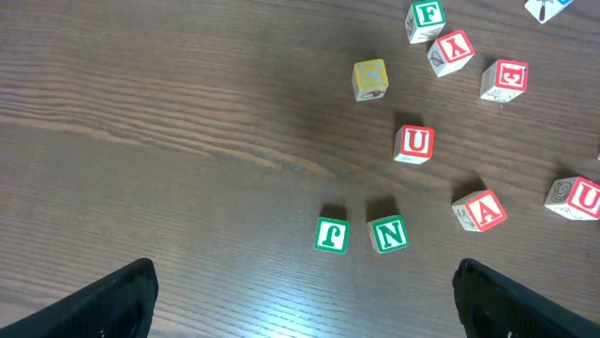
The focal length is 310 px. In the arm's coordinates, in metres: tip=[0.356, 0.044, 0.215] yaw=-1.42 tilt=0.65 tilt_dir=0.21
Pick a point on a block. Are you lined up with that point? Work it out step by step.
Block: at (574, 195)
Going straight down, the gripper lands at: (311, 243)
Error right in the image: about 0.243 m
Error up in the image: about 0.045 m
Image right, in the arm's axes = (cos(yaw), sin(yaw)) = (cos(-1.42), sin(-1.42)) = (0.150, -0.989)
Image up, in the arm's axes = (-sin(yaw), cos(yaw)) = (0.989, 0.150)
Move = error right * image right + error up * image up = 0.243 * (0.150, -0.989) + 0.045 * (0.989, 0.150) = (0.081, -0.234) m
Goal = tip + move = (0.356, 0.044) + (0.081, -0.234) = (0.437, -0.190) m
Length of the move = sqrt(0.081^2 + (-0.234)^2) = 0.248 m
Lined up (within 0.02 m)? 0.248 >= 0.02, so no
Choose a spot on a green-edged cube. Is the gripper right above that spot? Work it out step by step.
Green-edged cube: at (332, 228)
Going straight down, the gripper lands at: (311, 243)
Error right in the image: about 0.020 m
Error up in the image: about 0.015 m
Image right, in the arm's axes = (cos(yaw), sin(yaw)) = (cos(-1.42), sin(-1.42)) = (0.150, -0.989)
Image up, in the arm's axes = (-sin(yaw), cos(yaw)) = (0.989, 0.150)
Move = error right * image right + error up * image up = 0.020 * (0.150, -0.989) + 0.015 * (0.989, 0.150) = (0.018, -0.018) m
Goal = tip + move = (0.356, 0.044) + (0.018, -0.018) = (0.374, 0.026) m
Length of the move = sqrt(0.018^2 + (-0.018)^2) = 0.025 m
Lined up (within 0.02 m)? 0.025 >= 0.02, so no
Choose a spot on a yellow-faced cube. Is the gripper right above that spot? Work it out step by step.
Yellow-faced cube: at (369, 74)
Going straight down, the gripper lands at: (311, 243)
Error right in the image: about 0.060 m
Error up in the image: about 0.170 m
Image right, in the arm's axes = (cos(yaw), sin(yaw)) = (cos(-1.42), sin(-1.42)) = (0.150, -0.989)
Image up, in the arm's axes = (-sin(yaw), cos(yaw)) = (0.989, 0.150)
Move = error right * image right + error up * image up = 0.060 * (0.150, -0.989) + 0.170 * (0.989, 0.150) = (0.177, -0.034) m
Goal = tip + move = (0.356, 0.044) + (0.177, -0.034) = (0.533, 0.010) m
Length of the move = sqrt(0.177^2 + (-0.034)^2) = 0.180 m
Lined up (within 0.02 m)? 0.180 >= 0.02, so no
